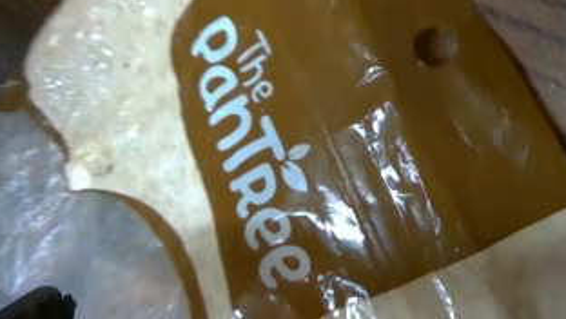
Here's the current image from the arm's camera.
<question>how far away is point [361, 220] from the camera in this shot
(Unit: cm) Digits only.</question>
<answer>10.7</answer>
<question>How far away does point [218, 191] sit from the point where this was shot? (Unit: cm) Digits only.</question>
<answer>12.4</answer>
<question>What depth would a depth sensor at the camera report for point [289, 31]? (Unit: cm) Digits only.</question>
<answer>11.2</answer>
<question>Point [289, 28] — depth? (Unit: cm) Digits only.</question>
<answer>11.2</answer>
